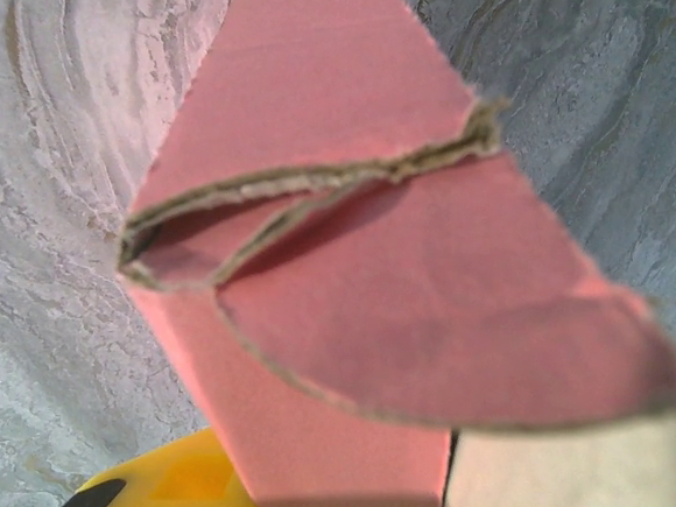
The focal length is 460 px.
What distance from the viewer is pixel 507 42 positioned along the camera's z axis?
18.0 centimetres

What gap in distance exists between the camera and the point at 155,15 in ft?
0.424

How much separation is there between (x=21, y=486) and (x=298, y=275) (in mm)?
246

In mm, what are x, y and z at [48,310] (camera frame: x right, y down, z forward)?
(-106, 21, 168)

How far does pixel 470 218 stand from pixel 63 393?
8.03 inches

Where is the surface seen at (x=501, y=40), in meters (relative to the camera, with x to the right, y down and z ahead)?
(0.064, -0.084, 0.178)

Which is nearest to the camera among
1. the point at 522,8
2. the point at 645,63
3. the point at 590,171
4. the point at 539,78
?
the point at 522,8

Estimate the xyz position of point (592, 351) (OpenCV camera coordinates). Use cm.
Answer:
(2.3, 0.9, 4.0)

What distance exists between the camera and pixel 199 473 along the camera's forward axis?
69 mm

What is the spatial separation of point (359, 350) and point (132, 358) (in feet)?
0.593

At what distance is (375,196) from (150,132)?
0.397 ft

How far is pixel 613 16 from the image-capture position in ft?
0.634

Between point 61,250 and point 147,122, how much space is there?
5.4 cm

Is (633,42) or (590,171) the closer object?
(633,42)

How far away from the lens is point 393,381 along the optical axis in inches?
1.67

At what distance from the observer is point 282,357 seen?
0.043 metres

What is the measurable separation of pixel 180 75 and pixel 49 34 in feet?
0.111

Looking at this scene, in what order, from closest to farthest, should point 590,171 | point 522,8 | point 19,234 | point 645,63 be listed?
1. point 19,234
2. point 522,8
3. point 645,63
4. point 590,171

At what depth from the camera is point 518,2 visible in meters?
0.172

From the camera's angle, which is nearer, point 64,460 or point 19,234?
point 19,234

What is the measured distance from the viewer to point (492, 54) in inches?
7.09

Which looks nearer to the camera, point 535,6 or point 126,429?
point 535,6

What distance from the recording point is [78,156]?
14.3 cm
